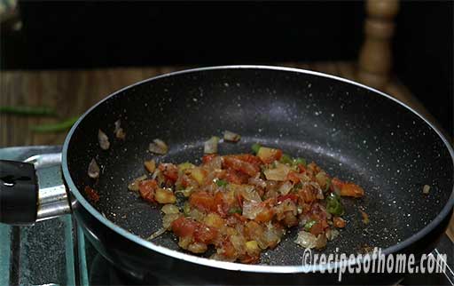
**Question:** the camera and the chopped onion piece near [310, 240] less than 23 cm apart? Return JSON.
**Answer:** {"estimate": false}

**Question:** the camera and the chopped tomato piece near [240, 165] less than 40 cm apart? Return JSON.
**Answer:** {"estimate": false}

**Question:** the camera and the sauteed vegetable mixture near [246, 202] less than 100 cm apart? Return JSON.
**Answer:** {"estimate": true}

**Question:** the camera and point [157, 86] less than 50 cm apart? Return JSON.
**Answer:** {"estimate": false}

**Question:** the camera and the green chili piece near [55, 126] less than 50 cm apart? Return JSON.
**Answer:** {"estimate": false}

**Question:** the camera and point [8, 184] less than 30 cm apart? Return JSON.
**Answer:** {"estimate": false}

